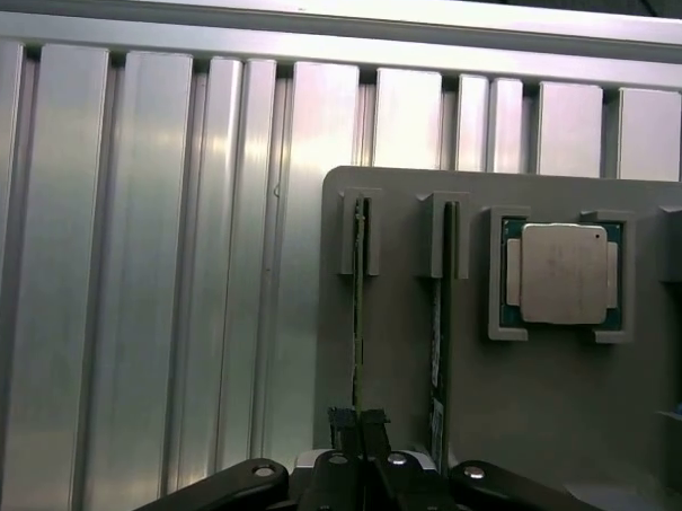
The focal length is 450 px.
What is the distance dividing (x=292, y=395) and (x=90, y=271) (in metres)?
0.109

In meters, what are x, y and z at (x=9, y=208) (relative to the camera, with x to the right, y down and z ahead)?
(-0.154, -0.022, 0.202)

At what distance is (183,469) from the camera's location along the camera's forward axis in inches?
7.88

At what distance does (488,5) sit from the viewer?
21.7cm

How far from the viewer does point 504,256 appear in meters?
0.193

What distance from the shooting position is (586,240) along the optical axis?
19.1 centimetres

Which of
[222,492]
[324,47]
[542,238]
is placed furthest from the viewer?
[324,47]

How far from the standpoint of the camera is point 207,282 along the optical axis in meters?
0.205

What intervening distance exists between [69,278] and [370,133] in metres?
0.155

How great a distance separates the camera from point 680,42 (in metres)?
0.221

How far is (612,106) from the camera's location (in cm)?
22.0

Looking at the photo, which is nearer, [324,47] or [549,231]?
[549,231]

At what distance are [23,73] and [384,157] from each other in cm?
17.6

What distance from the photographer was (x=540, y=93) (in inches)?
8.50

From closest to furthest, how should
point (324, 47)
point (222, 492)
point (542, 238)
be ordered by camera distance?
1. point (222, 492)
2. point (542, 238)
3. point (324, 47)

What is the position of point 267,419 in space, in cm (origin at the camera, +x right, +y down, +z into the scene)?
(-3.4, 7.5, 20.2)

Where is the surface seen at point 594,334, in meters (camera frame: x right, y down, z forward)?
(0.110, 0.034, 0.193)

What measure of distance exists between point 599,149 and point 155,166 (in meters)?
0.212

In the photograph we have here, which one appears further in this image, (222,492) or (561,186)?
(561,186)

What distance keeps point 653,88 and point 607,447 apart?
0.572 ft

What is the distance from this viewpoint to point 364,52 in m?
0.213

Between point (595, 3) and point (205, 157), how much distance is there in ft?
4.293
